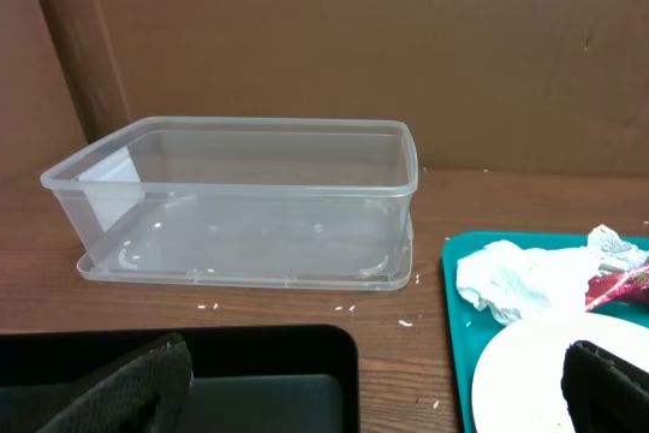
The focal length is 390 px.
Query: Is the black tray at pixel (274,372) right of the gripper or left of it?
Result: left
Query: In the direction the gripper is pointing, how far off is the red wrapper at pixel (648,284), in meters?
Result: 0.196 meters
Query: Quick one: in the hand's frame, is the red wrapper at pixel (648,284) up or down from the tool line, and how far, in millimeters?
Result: down 120 millimeters
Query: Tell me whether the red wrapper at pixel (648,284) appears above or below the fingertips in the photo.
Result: above
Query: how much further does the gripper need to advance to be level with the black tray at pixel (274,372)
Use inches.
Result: 5.3 inches
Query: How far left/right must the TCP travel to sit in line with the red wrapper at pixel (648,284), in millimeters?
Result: right 225 millimeters
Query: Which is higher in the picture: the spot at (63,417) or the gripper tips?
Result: the gripper tips
